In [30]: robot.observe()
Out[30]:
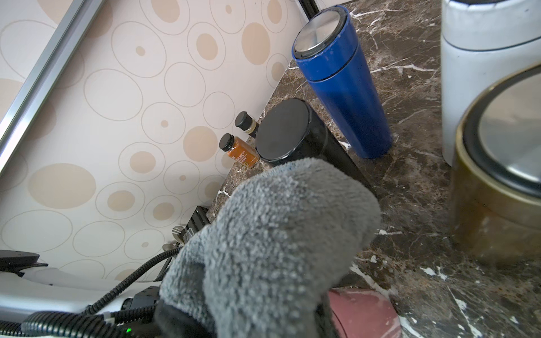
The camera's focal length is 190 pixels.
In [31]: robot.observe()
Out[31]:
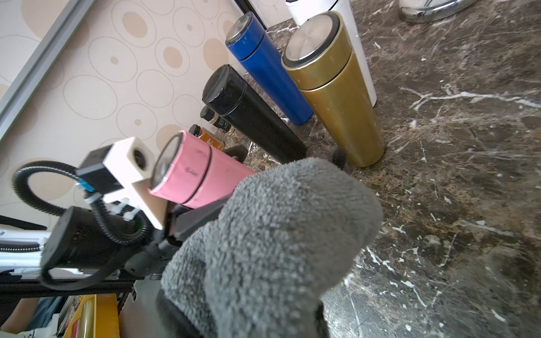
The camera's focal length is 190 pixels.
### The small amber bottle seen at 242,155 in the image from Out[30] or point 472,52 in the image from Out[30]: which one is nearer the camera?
Point 472,52 in the image from Out[30]

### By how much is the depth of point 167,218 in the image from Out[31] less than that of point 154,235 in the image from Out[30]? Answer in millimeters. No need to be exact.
379 mm

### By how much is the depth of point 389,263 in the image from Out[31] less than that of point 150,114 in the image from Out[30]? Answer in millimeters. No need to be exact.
226 mm

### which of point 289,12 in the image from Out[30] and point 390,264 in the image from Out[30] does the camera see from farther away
Point 289,12 in the image from Out[30]

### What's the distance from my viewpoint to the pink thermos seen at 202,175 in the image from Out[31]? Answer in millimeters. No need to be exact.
Approximately 173 mm

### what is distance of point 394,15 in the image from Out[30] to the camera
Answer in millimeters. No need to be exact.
Approximately 411 mm

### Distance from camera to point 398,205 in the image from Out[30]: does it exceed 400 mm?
No

